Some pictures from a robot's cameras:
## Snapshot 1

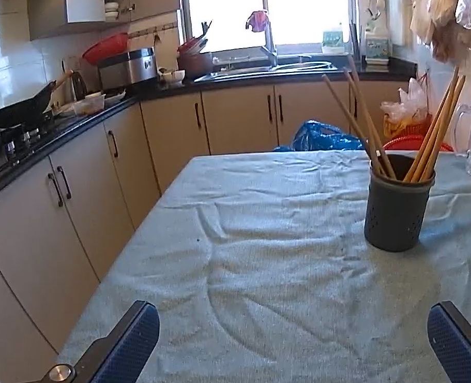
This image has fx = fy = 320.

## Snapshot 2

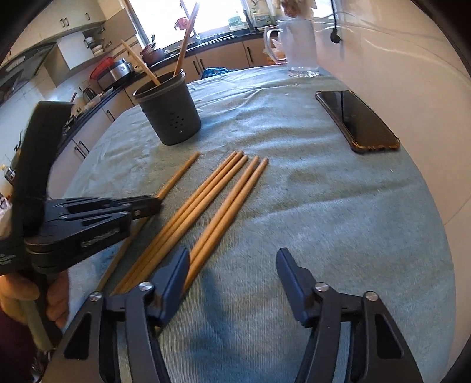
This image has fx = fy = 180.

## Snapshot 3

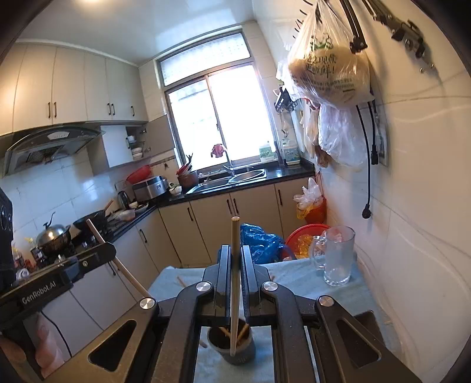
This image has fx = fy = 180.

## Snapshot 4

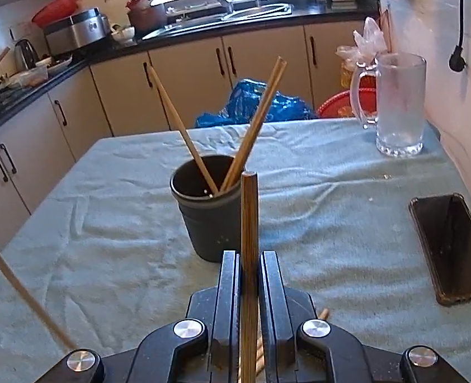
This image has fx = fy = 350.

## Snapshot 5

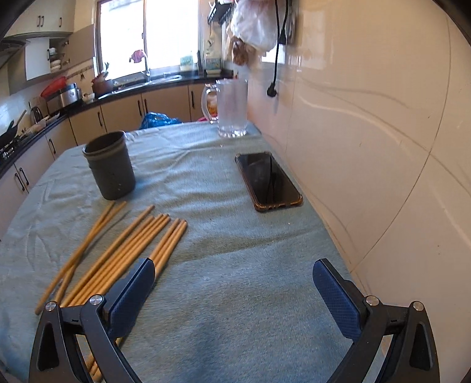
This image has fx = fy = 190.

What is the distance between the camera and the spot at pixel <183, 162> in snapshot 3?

around 208.2 cm

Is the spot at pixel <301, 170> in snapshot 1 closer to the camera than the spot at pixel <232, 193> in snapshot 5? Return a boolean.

false

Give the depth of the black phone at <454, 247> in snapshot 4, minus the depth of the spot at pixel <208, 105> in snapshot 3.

-152.3 cm

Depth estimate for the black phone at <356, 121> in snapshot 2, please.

around 18.2 cm

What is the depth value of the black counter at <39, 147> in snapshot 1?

around 96.3 cm

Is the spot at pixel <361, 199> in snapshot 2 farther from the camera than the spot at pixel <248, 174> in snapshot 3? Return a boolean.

false

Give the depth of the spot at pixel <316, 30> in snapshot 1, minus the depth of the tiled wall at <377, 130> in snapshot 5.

159.6 cm

